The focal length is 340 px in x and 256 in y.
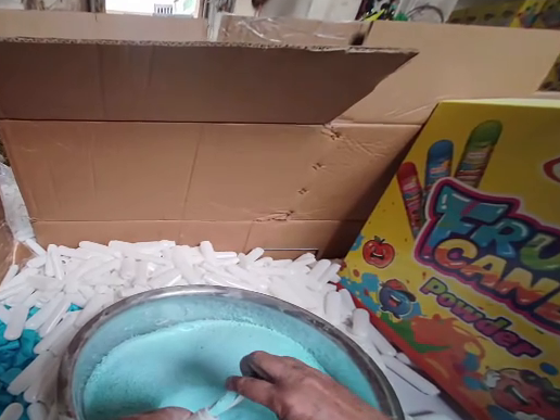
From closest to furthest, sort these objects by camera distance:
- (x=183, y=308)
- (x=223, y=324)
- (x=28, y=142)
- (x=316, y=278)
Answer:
(x=28, y=142) < (x=223, y=324) < (x=183, y=308) < (x=316, y=278)

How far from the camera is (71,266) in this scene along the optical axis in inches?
20.52

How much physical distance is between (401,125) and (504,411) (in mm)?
510

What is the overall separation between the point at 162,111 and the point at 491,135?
0.41 meters

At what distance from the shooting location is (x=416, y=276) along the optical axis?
62.2 cm

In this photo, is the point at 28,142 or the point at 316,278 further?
the point at 316,278

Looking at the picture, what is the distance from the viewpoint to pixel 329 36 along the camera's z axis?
528 millimetres

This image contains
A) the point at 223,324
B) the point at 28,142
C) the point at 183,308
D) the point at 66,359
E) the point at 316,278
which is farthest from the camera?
the point at 316,278

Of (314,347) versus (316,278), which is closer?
(314,347)

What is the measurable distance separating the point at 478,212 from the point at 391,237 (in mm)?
141

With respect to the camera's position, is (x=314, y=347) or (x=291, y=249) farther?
(x=291, y=249)

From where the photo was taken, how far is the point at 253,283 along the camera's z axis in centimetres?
64.5

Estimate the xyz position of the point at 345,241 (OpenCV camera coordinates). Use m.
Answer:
(0.128, 0.093, 0.833)

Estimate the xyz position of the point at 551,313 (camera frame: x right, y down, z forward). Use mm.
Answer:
(269, 151, 480)

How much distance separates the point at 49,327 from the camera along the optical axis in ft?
1.37

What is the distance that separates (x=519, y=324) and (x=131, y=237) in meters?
0.56

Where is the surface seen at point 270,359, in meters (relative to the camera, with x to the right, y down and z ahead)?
(-0.006, 0.167, 0.289)

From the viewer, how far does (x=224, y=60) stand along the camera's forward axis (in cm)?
39.2

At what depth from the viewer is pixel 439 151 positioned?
2.000 ft

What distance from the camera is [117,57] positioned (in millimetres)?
339

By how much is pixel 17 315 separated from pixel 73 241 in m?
0.22

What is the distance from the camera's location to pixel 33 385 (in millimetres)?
332

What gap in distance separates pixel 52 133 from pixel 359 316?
2.144 feet
